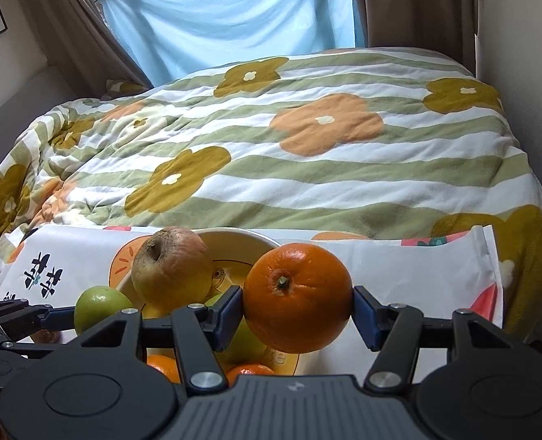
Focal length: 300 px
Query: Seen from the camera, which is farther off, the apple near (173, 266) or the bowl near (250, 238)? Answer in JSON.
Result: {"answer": "bowl"}
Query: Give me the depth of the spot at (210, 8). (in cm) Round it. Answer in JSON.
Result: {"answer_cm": 121}
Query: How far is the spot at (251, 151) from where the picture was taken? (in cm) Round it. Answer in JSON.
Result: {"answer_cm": 71}
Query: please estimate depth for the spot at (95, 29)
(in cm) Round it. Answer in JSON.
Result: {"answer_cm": 121}
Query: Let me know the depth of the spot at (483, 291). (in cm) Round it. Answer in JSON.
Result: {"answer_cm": 18}
